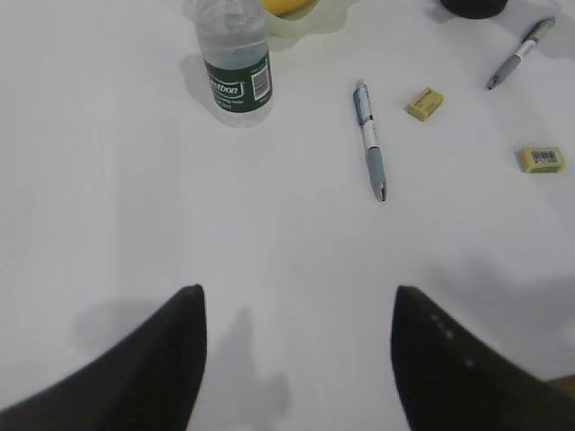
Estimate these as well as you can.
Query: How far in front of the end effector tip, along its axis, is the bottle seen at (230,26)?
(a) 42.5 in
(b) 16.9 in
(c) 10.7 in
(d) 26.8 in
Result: c
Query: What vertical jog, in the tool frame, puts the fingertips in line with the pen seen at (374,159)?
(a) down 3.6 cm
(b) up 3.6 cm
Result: a
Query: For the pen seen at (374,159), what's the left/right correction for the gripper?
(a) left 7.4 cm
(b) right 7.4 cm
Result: b
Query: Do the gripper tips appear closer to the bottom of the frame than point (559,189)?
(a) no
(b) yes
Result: b
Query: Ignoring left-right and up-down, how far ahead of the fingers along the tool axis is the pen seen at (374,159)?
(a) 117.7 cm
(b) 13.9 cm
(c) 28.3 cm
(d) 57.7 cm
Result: c
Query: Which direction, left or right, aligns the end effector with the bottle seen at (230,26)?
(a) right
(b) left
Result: b
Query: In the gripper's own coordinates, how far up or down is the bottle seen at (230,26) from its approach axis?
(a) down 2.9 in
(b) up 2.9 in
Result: b
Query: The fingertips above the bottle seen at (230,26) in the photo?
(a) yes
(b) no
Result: b
